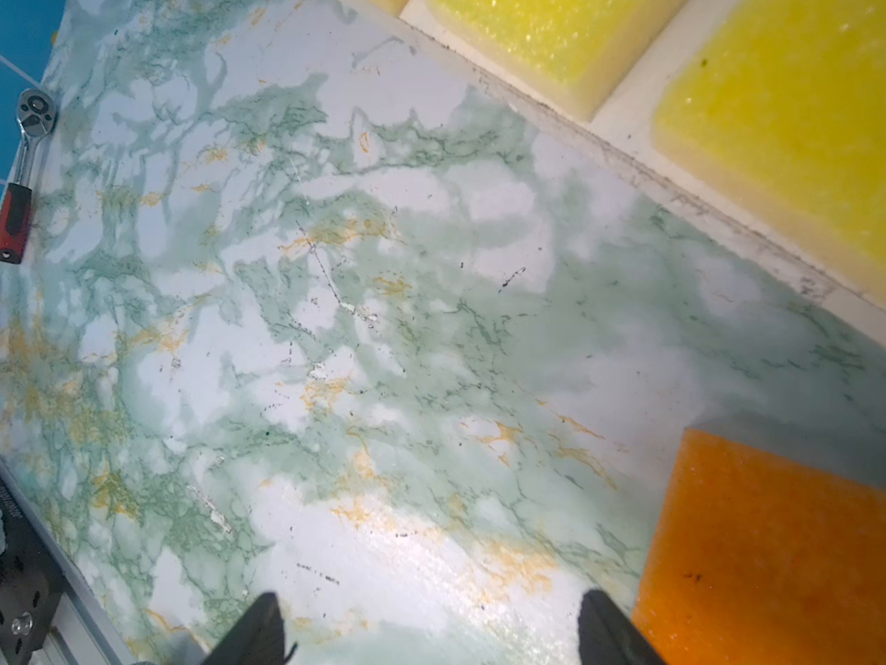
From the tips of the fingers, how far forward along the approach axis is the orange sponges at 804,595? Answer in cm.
2.4

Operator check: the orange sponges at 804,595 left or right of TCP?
right

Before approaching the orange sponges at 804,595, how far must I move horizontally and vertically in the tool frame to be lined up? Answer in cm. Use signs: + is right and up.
[10.5, -2.8]

